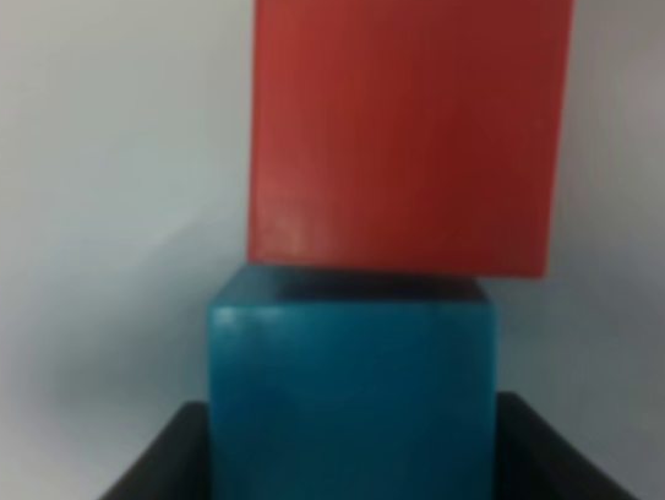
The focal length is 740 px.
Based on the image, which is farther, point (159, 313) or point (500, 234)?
point (159, 313)

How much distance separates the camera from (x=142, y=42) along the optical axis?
0.134 meters

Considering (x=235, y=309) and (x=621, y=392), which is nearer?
(x=235, y=309)

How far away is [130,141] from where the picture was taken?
136 millimetres

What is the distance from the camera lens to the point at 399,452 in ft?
0.349

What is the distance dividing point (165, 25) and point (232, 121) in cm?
2.1

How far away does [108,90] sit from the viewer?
0.443 ft

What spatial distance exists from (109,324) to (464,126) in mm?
78

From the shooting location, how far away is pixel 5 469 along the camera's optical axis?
143mm

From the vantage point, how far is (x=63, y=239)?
0.138 m

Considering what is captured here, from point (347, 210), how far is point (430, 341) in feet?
0.073

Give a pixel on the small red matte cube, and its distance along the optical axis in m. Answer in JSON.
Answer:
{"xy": [407, 113], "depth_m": 0.100}

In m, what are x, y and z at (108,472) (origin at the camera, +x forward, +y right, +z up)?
(0.142, -0.043, -0.043)

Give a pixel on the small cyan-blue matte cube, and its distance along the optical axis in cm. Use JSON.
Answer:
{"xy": [352, 381], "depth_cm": 10.5}

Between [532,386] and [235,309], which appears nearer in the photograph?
[235,309]

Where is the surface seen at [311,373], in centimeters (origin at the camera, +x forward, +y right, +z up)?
(10.5, -0.3, -1.8)

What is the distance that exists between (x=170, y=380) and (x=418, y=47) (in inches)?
3.08

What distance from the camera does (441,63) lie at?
0.100m

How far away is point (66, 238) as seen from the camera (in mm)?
138
